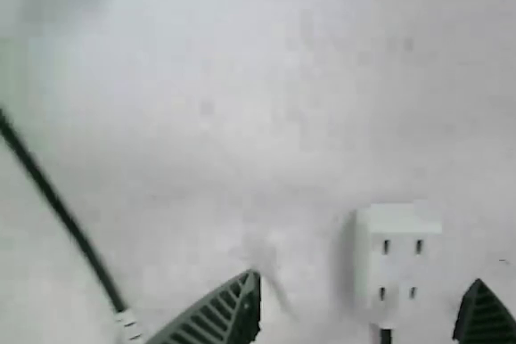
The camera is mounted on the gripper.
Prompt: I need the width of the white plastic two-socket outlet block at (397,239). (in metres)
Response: Approximately 0.029 metres.

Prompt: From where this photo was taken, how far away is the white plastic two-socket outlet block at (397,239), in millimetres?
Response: Approximately 159 millimetres.

